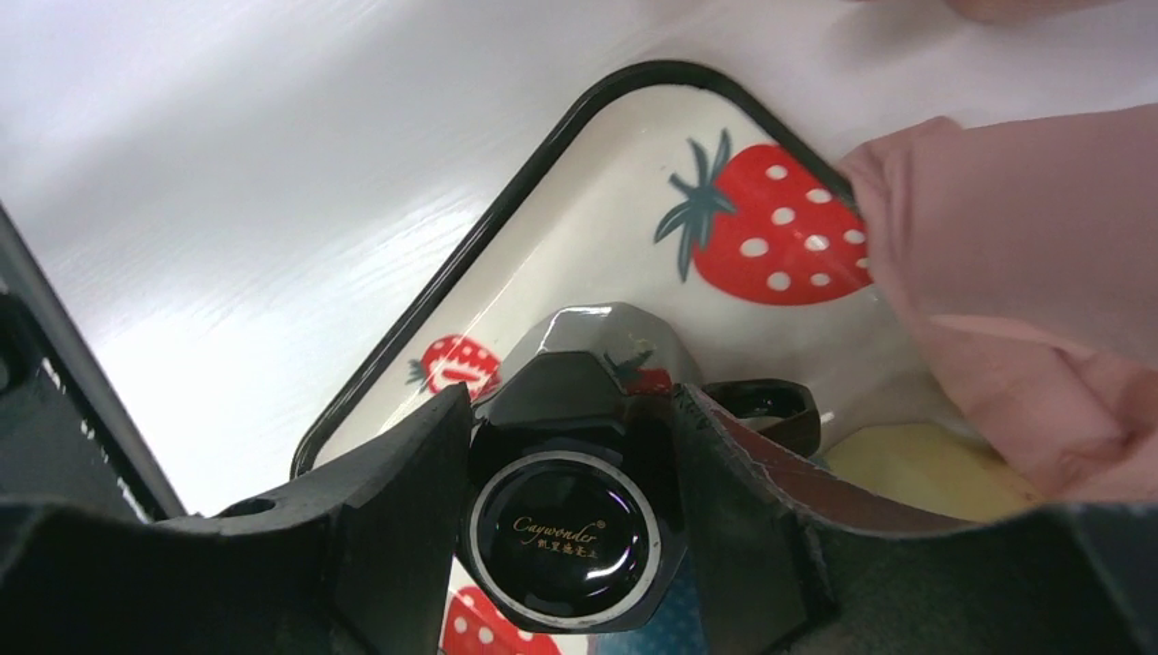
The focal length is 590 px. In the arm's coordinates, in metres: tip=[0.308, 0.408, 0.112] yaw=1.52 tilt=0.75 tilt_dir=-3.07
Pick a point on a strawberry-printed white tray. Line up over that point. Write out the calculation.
Strawberry-printed white tray: pixel (673, 212)
Going straight down, the gripper lands at: (569, 395)
Error right in the image: about 0.029 m
Error up in the image: about 0.051 m
Image right, in the arm's axes = (cos(yaw), sin(yaw)) = (cos(1.52), sin(1.52)) = (0.051, 0.999)
Image up, in the arm's axes = (-sin(yaw), cos(yaw)) = (-0.999, 0.051)
Move = error right * image right + error up * image up = 0.029 * (0.051, 0.999) + 0.051 * (-0.999, 0.051) = (-0.049, 0.032) m
New position = tip + move = (0.308, 0.408) + (-0.049, 0.032) = (0.259, 0.440) m
Length of the move = sqrt((-0.049)^2 + 0.032^2) = 0.059 m
Lined up before the move (within 0.02 m)? 0.059 >= 0.02, so no
